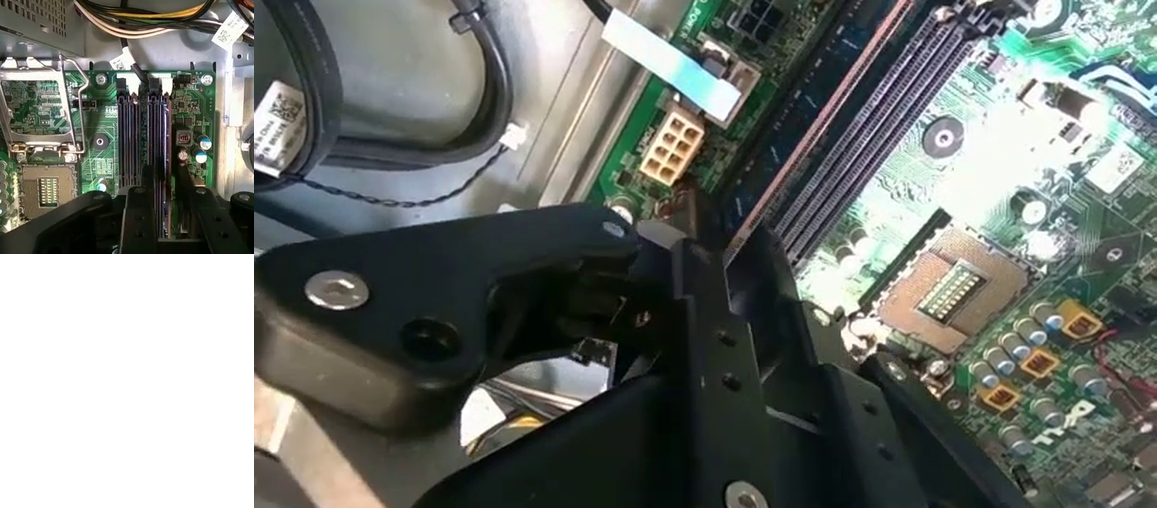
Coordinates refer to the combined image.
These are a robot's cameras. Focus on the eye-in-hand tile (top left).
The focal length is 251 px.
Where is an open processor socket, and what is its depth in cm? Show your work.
Pixel: (45, 187)
Endpoints: (21, 191), (76, 191)
Span in pixels = 76 − 21 = 55 px
True span ≈ 3.9 cm
Depth = focal length × true span ÷ span in pixels = 251 × 3.9 ÷ 55 = 17.8 cm
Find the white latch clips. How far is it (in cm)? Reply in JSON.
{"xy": [165, 84], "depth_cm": 15.5}
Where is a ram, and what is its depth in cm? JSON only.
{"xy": [165, 140], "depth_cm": 16.2}
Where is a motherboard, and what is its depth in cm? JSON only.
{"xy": [103, 121], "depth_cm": 17.3}
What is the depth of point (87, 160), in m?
0.176
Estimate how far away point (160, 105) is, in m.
0.160
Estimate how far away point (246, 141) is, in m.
0.188
